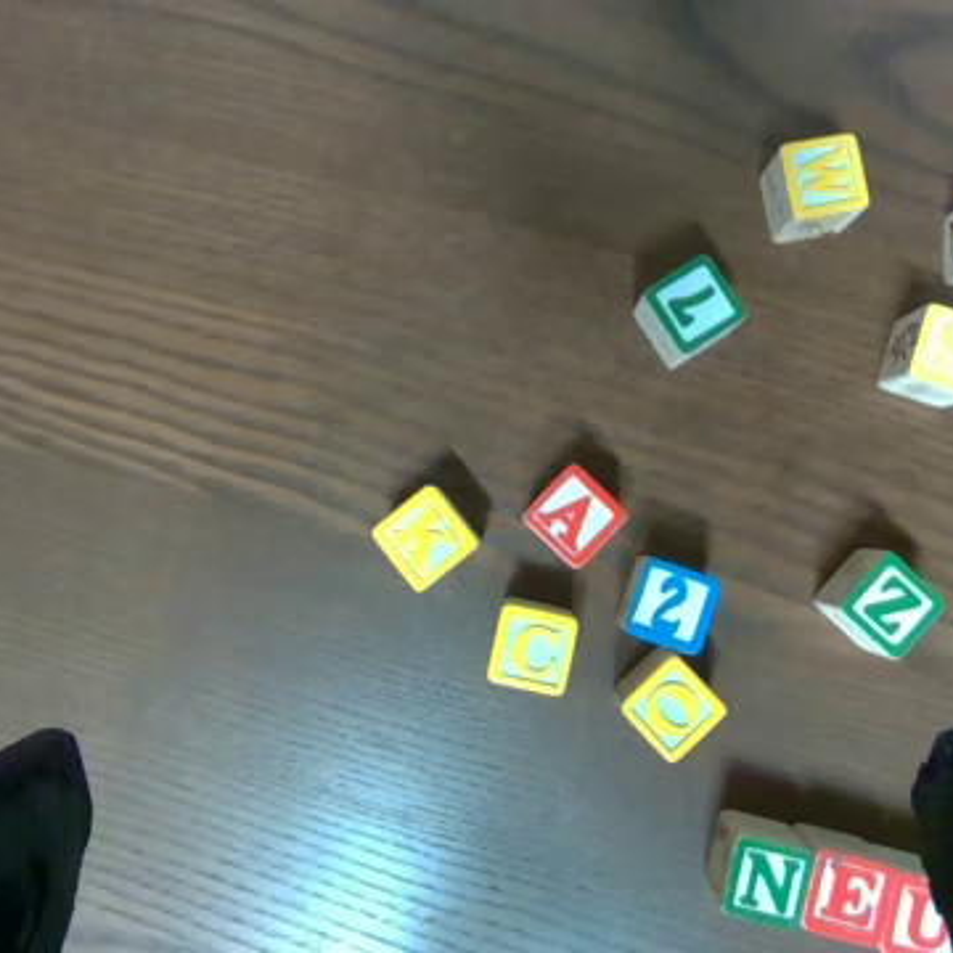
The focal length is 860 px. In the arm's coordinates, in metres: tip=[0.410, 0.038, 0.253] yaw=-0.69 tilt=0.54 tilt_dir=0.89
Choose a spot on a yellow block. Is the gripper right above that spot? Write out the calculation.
Yellow block: pixel (536, 631)
Going straight down, the gripper lands at: (492, 614)
Gap right in the picture ≈ 0.017 m
Gap up in the picture ≈ -0.004 m
Picture right, in the arm's axes = (cos(yaw), sin(yaw)) = (cos(-0.69), sin(-0.69)) = (0.771, -0.637)
Picture up, in the arm's axes = (-sin(yaw), cos(yaw)) = (0.637, 0.771)
Move = gap right · picture right + gap up · picture up = 0.017 · (0.771, -0.637) + (-0.004) · (0.637, 0.771) = (0.011, -0.014) m
Target = tip + move = (0.410, 0.038) + (0.011, -0.014) = (0.421, 0.024) m
Distance to move = √(0.011² + (-0.014)²) = 0.018 m
Lined up (within 0.02 m)? 0.018 < 0.02, so yes
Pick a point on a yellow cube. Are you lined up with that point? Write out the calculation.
Yellow cube: pixel (424, 538)
Going straight down, the gripper lands at: (492, 614)
Gap right in the picture ≈ -0.026 m
Gap up in the picture ≈ 0.030 m
Picture right, in the arm's axes = (cos(yaw), sin(yaw)) = (cos(-0.69), sin(-0.69)) = (0.771, -0.637)
Picture up, in the arm's axes = (-sin(yaw), cos(yaw)) = (0.637, 0.771)
Move = gap right · picture right + gap up · picture up = -0.026 · (0.771, -0.637) + 0.030 · (0.637, 0.771) = (-0.001, 0.040) m
Target = tip + move = (0.410, 0.038) + (-0.001, 0.040) = (0.409, 0.078) m
Distance to move = √((-0.001)² + 0.040²) = 0.040 m
Lined up (within 0.02 m)? 0.040 ≥ 0.02, so no
